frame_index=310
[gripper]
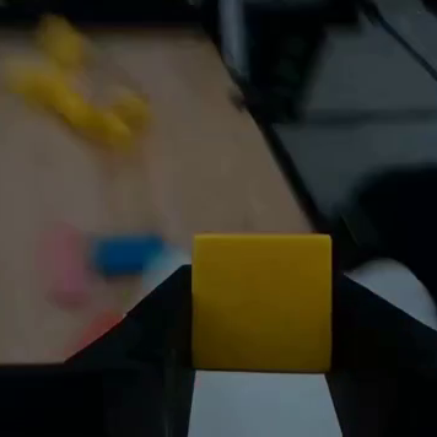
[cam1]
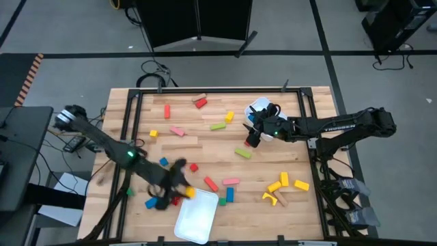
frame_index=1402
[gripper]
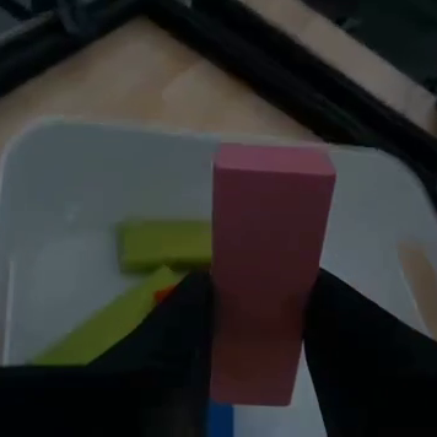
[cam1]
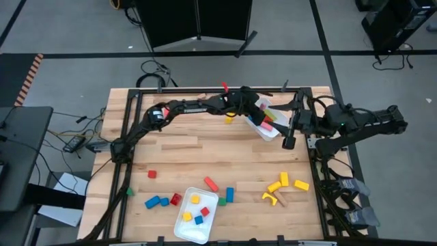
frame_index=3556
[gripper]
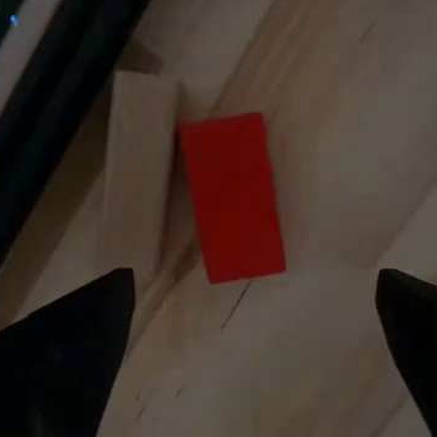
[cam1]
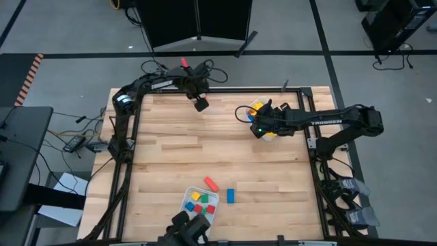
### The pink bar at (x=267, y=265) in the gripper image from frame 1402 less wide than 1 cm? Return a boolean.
false

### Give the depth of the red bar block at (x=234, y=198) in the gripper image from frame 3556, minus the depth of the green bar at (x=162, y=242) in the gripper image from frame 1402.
-6 cm

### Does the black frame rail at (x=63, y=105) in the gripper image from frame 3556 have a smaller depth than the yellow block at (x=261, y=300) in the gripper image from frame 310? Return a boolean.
false

